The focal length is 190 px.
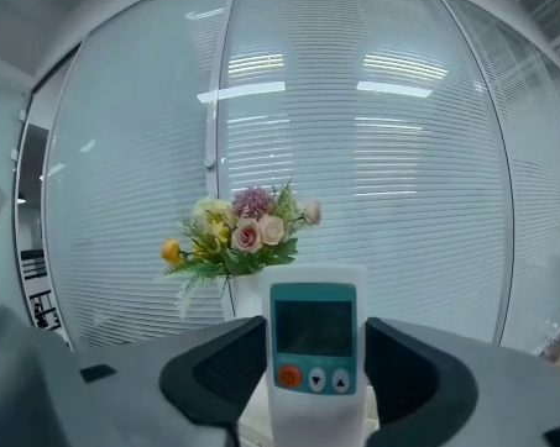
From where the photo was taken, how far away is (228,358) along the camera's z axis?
0.074 m

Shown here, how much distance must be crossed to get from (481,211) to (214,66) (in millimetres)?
1043

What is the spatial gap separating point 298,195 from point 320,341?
0.427 metres

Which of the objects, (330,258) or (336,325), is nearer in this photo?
(336,325)

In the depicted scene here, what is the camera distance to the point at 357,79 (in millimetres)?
470

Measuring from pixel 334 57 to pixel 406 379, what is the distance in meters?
0.758

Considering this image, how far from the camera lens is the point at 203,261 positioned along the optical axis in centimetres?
31.7

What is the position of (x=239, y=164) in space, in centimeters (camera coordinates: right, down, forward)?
(-11.6, -16.1, 51.3)

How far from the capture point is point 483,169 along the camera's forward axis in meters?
0.413

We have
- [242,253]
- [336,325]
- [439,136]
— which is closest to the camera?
[336,325]

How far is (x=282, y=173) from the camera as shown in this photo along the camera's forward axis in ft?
1.639

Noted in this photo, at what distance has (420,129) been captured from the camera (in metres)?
0.446

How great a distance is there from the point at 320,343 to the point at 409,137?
24.12 inches

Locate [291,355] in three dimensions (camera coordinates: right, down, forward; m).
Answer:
(0.004, 0.077, 0.097)

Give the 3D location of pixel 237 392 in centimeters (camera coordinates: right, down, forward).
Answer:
(-2.5, 8.6, 7.8)

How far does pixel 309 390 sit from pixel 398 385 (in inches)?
2.14

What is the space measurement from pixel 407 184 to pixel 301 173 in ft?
1.030

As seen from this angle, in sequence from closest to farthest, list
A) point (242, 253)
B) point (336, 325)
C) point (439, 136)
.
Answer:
1. point (336, 325)
2. point (242, 253)
3. point (439, 136)

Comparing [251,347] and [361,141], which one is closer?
[251,347]

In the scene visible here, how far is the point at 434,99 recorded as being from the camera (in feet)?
1.429

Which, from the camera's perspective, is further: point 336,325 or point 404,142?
point 404,142

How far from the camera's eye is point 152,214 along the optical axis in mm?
555

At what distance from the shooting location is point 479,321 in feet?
1.380
